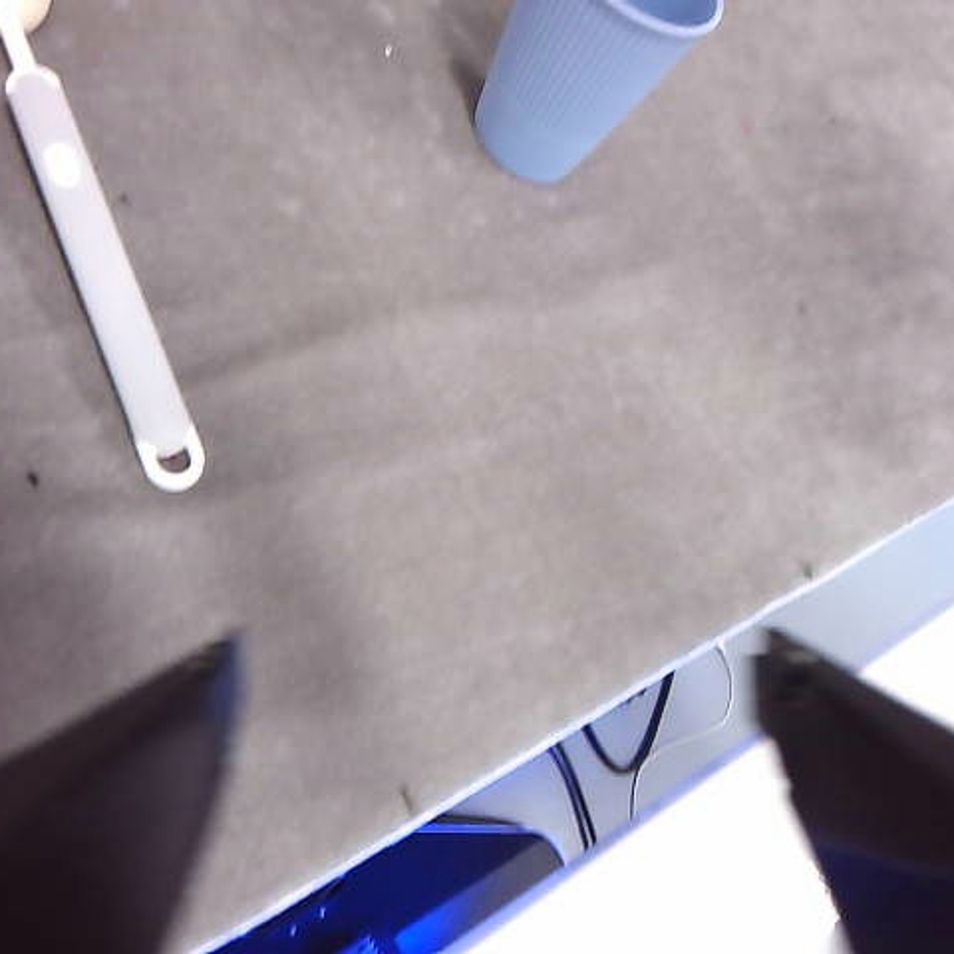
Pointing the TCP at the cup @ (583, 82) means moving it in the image up.
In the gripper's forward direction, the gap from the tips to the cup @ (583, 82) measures 28 cm.
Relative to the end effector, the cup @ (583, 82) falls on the right.
